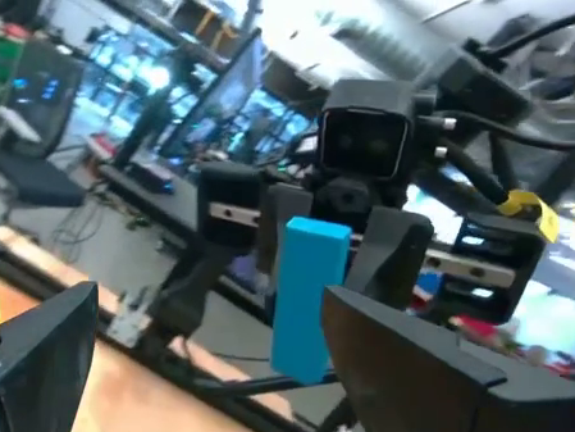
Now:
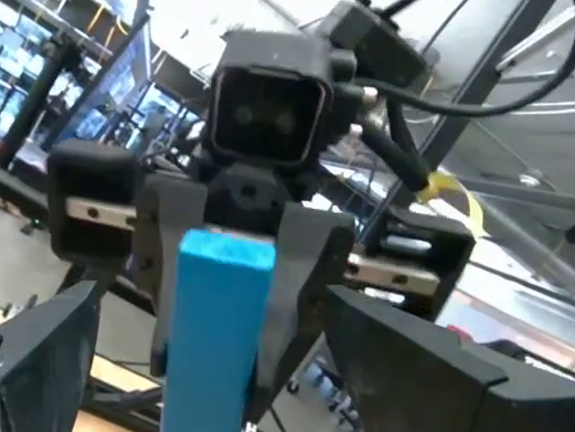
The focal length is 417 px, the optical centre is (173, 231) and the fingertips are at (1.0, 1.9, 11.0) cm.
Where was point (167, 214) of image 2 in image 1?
[282, 214]
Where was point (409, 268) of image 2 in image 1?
[487, 263]
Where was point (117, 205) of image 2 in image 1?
[246, 208]
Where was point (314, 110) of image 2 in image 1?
[400, 138]
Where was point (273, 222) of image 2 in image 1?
[364, 220]
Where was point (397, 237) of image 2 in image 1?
[472, 237]
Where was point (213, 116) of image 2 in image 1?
[321, 142]
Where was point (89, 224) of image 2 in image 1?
[224, 222]
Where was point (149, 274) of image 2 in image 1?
[267, 260]
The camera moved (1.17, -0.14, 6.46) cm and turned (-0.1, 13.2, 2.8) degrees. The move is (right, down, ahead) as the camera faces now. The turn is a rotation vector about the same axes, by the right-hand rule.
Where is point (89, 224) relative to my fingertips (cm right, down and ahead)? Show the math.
In image 1: (224, 222)
Lens distortion: small
With the camera's turn undone = (224, 222) rotated by (0.1, -13.2, -2.8) degrees = (127, 221)
Parallax in x = 127 - 89 = 38 px
Pixels from centre = 127 - 173 = -46 px
Depth = (focal length · move right - pixels from centre · move ahead) / parallax = (417 · 1.17 - (-46) · 6.46) / 38 = (487.89 - (-297.16)) / 38 = 785.05 / 38 = 20.7 cm
Right of the camera = (x - centre x) · depth / focal length = (89 - 173) · 20.7 / 417 = -4.2 cm
Down from the camera = (y - centre y) · depth / focal length = (224 - 231) · 20.7 / 417 = -0.3 cm
From the fingertips = (right, down, depth) - fingertips = (-4.2, -0.3, 20.7) - (1.0, 1.9, 11.0) = (-5.2, -2.2, 9.7) cm
Is that point where the fingertips would close? no
